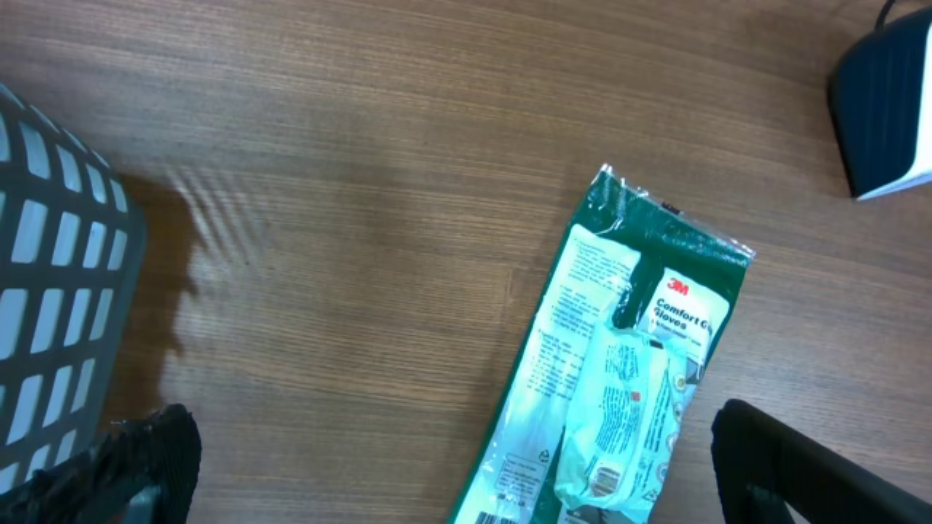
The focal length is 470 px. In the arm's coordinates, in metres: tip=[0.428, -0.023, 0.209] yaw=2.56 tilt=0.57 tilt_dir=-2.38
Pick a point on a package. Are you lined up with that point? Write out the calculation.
Package: at (645, 278)
Where the gripper would land: (416, 347)
Gap right in the picture ≈ 0.155 m
Gap up in the picture ≈ 0.048 m
Picture right, in the arm's axes = (cos(yaw), sin(yaw)) = (cos(2.56), sin(2.56)) = (-0.836, 0.549)
Picture up, in the arm's axes = (-sin(yaw), cos(yaw)) = (-0.549, -0.836)
Move = gap right × picture right + gap up × picture up = 0.155 × (-0.836, 0.549) + 0.048 × (-0.549, -0.836) = (-0.156, 0.045) m
New position = tip + move = (0.428, -0.023) + (-0.156, 0.045) = (0.272, 0.022) m
Length of the move = √((-0.156)² + 0.045²) = 0.162 m
Lined up (within 0.02 m)? 0.162 ≥ 0.02, so no
